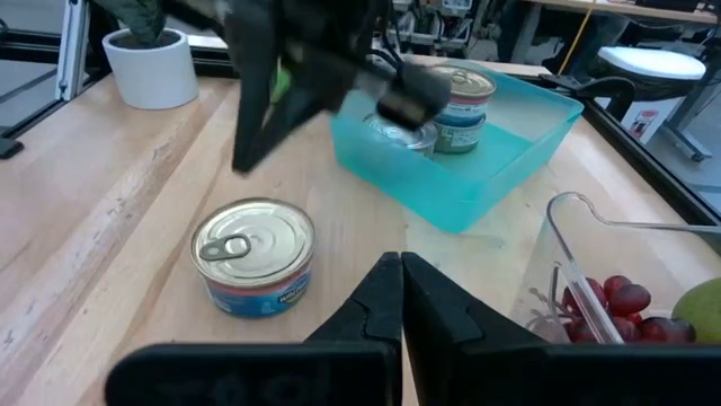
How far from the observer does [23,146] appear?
1.246 ft

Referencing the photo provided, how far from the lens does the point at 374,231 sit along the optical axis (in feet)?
1.085

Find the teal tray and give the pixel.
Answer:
(506, 152)

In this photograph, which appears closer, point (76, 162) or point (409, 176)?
point (409, 176)

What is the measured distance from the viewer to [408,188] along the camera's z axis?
0.346m

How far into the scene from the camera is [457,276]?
0.983 ft

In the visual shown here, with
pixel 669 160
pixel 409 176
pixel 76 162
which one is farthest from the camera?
pixel 669 160

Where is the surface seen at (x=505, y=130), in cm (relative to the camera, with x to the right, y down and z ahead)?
(19.2, -10.1, 49.1)

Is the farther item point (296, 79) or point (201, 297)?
point (201, 297)

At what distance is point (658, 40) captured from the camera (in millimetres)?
2739

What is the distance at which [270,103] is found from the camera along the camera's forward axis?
21.9 cm

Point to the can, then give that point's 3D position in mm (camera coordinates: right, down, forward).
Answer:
[255, 255], at (-69, 32, 234)

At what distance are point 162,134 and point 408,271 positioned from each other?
0.424 meters

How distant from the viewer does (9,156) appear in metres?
0.365

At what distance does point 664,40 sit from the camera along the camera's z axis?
8.994 feet

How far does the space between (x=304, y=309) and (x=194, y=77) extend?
1.265 ft

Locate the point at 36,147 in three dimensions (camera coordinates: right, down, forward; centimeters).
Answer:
(-34.5, -6.2, 38.3)

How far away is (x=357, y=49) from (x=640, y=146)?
1.420 feet

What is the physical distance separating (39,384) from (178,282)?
91mm
